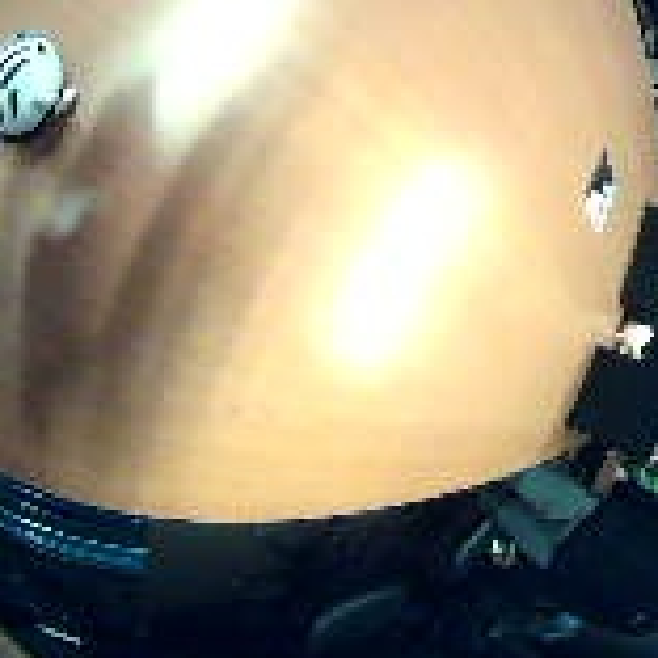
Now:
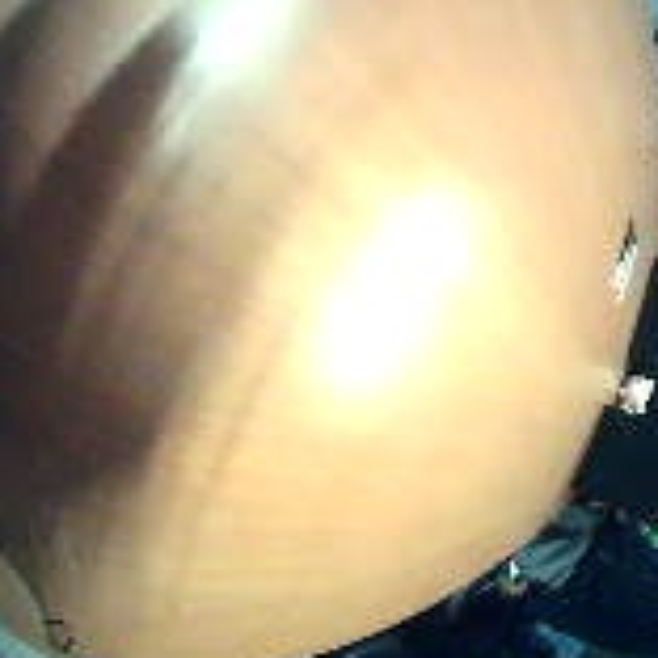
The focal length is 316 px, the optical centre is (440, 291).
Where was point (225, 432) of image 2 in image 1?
[227, 206]
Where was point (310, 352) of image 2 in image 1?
[287, 163]
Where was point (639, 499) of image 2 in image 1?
[633, 435]
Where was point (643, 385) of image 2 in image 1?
[639, 330]
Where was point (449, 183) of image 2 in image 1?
[387, 73]
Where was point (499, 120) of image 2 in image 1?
[429, 36]
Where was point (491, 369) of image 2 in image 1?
[441, 230]
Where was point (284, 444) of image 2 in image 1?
[265, 229]
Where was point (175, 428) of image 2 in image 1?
[196, 195]
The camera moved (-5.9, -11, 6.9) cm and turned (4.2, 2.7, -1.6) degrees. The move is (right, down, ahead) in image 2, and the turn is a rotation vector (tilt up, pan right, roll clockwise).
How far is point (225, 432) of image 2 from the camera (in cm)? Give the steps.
In image 1: (227, 206)
Lens distortion: too large to triangulate
Depth ~ 11.4 cm
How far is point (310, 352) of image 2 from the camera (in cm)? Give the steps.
In image 1: (287, 163)
Lens distortion: too large to triangulate
Depth ~ 14.0 cm
